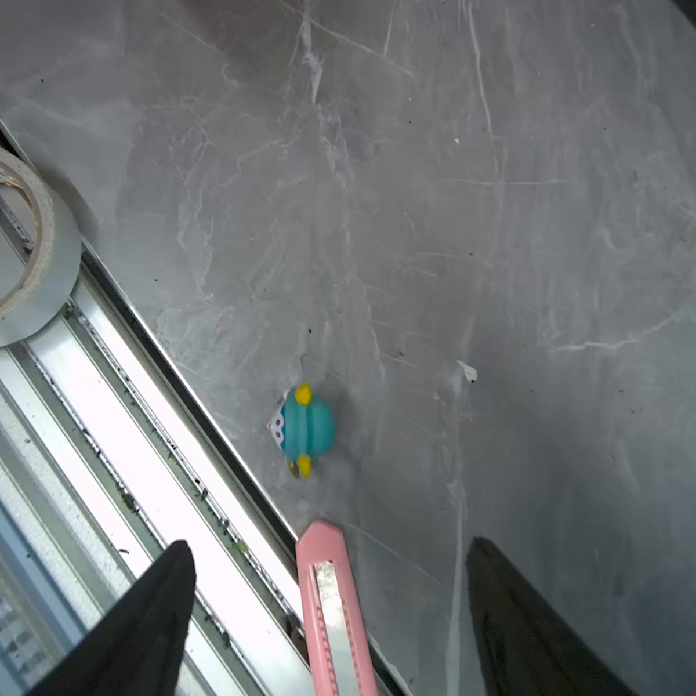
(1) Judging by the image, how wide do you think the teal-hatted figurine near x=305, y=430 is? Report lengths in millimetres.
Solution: Approximately 27 millimetres
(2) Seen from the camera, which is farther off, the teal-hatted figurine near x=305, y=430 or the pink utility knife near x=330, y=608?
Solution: The pink utility knife
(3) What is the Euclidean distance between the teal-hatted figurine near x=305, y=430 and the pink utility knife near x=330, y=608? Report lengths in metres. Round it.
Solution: Approximately 0.09 metres
